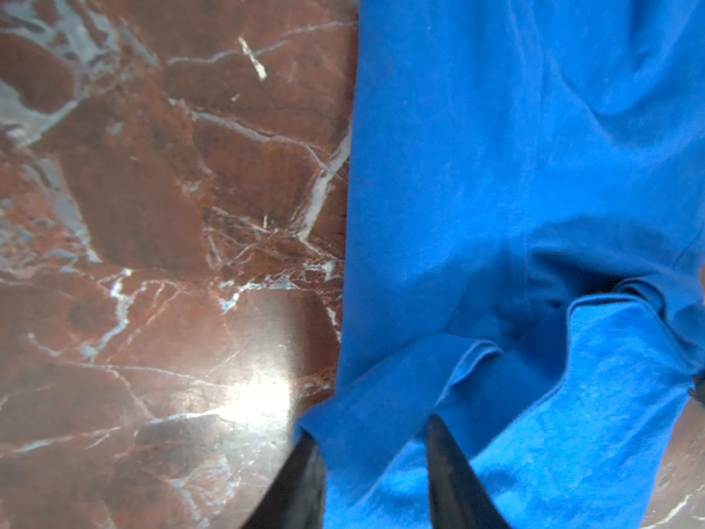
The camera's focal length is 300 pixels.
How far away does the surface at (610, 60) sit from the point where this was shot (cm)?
Approx. 11.1 centimeters.
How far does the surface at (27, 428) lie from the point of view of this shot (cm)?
Approx. 11.6 centimeters.
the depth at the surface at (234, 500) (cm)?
Approx. 14.6 centimeters.
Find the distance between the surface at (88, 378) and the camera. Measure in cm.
Approx. 11.6 centimeters.
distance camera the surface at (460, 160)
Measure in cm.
Approx. 10.9 centimeters.
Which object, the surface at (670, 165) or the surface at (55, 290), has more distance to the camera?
The surface at (670, 165).
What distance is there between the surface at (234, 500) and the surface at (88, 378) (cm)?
Approx. 8.2 centimeters.
